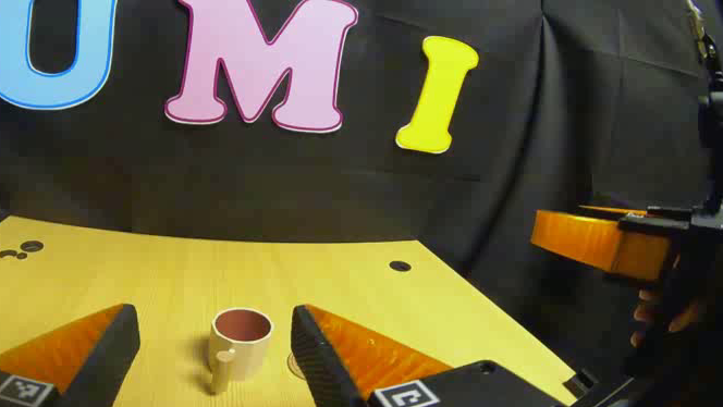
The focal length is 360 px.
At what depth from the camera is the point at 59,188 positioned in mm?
515

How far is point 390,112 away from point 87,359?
28.84 inches

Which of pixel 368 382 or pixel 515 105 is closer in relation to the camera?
pixel 368 382

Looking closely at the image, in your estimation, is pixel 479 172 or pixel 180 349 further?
pixel 479 172

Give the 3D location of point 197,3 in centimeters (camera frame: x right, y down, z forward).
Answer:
(-25.6, -39.6, 46.1)

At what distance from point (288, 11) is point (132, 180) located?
49.2cm

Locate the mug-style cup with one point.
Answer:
(240, 344)

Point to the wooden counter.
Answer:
(184, 279)

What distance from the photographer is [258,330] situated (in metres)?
0.43

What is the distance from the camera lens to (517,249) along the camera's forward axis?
0.97m

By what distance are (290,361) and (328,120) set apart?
1.666ft

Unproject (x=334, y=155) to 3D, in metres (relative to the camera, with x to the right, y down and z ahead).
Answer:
(-0.055, -0.116, 0.736)

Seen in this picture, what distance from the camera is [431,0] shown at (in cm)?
63.5

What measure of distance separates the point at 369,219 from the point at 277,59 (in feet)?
1.59

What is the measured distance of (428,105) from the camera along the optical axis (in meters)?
0.76

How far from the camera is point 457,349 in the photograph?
1.848 ft

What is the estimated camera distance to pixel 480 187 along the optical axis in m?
0.96

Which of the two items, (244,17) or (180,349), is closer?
(180,349)

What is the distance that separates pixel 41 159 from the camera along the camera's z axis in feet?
1.52
